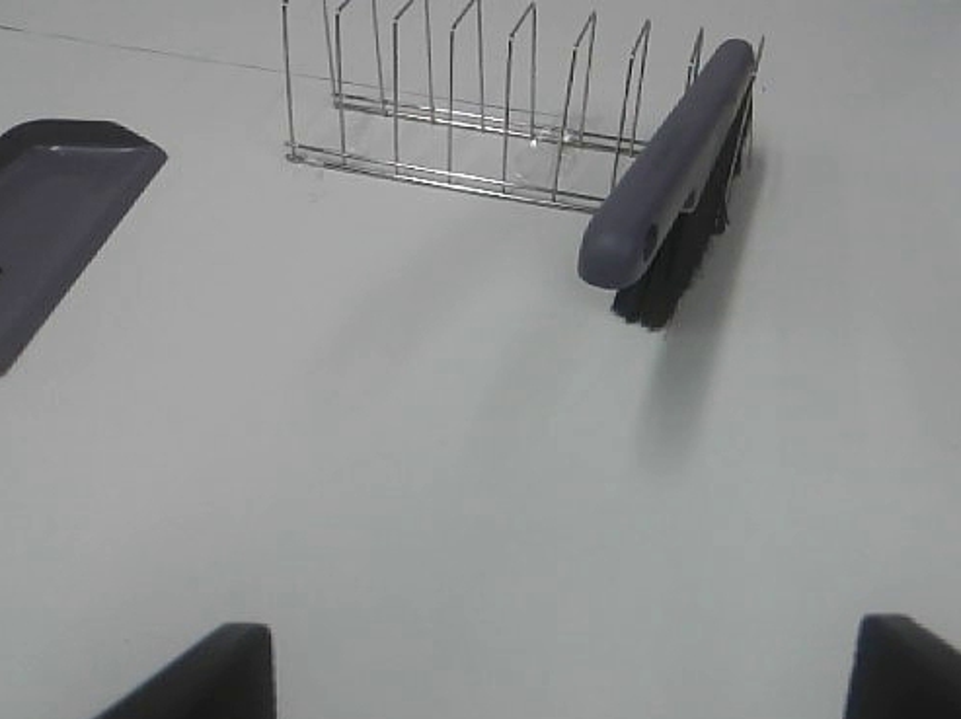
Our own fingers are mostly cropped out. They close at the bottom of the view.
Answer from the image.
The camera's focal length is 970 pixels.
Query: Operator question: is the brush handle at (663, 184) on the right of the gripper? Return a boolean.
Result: true
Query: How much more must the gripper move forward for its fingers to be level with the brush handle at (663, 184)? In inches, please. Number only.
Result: 13.8
